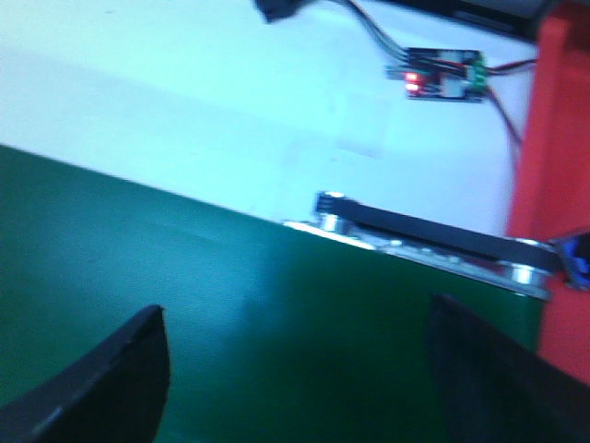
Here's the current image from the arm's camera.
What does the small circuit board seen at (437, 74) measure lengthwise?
0.052 meters.
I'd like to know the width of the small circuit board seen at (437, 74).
0.033 meters.
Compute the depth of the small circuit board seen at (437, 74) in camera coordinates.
0.296 meters.
